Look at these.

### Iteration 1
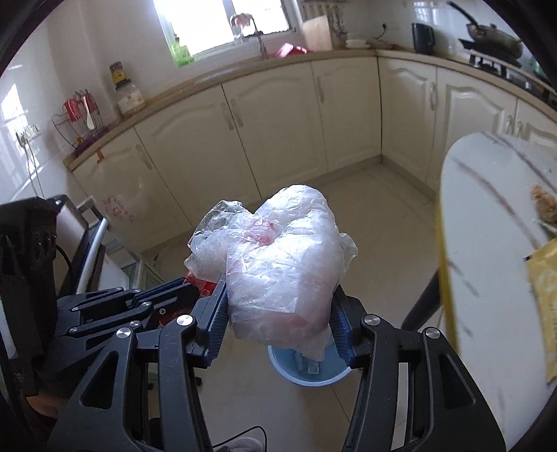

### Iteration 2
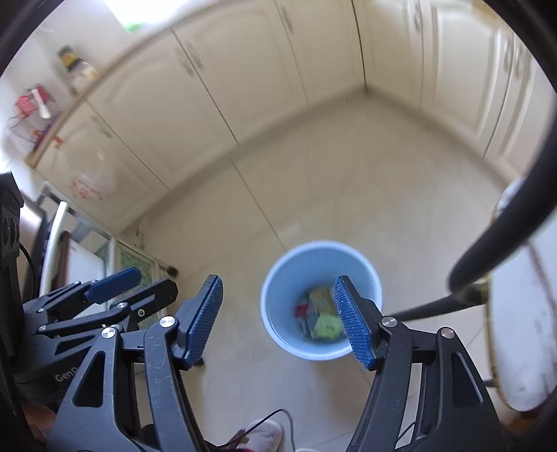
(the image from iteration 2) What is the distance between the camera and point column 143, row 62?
19.6 in

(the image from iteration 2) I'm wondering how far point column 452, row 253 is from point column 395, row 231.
9.1 in

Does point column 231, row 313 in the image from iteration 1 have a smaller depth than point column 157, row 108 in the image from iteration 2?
yes

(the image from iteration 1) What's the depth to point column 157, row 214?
39.7 in

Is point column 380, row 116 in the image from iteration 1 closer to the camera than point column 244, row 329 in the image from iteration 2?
no

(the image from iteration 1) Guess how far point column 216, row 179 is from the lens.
39.9 in

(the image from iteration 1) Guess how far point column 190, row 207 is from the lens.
41.6 in

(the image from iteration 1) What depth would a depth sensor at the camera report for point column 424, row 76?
23.5 in

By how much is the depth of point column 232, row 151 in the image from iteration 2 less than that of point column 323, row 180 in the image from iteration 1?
9.1 in

